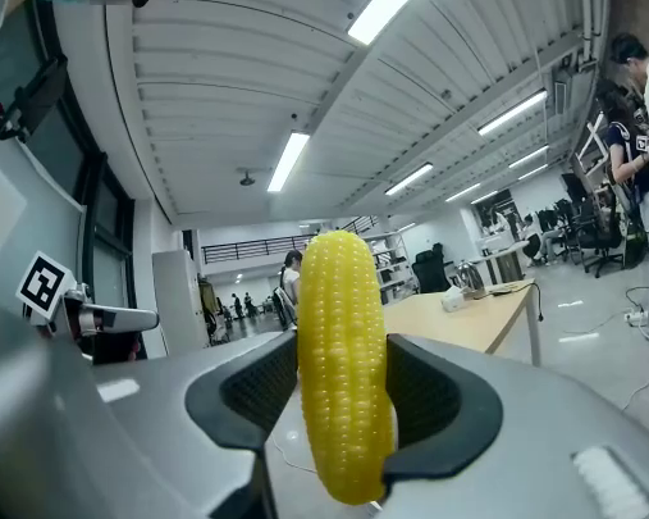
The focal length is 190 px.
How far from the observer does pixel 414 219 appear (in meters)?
5.394

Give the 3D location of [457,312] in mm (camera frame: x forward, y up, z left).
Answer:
(826, -278, -654)

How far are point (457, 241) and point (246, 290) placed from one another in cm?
660.9

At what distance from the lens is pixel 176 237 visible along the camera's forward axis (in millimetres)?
3448

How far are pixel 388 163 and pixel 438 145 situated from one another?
95.7 centimetres

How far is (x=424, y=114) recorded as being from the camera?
200.2cm

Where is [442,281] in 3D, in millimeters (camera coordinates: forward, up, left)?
(2660, -371, -1799)

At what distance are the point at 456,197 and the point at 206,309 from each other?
6489 mm

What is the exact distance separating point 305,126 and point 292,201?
6.869 feet

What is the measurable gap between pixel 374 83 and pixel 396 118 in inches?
28.13

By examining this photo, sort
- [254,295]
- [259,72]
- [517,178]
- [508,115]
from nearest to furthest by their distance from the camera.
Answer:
[259,72] → [508,115] → [517,178] → [254,295]

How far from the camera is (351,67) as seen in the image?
1185 mm

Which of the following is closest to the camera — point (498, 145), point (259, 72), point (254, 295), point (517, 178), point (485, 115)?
point (259, 72)

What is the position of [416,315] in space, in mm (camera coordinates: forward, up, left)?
(1039, -339, -529)

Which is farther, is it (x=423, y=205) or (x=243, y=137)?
(x=423, y=205)

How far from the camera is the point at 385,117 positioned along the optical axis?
6.606 feet

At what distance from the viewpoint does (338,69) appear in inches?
50.56

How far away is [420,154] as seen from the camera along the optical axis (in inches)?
107.22

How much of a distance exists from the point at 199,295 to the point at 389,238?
4.351 meters

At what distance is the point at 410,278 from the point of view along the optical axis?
4706 mm

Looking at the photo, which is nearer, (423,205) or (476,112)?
(476,112)

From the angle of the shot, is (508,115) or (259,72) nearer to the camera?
(259,72)

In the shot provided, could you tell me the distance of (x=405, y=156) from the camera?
9.624 ft
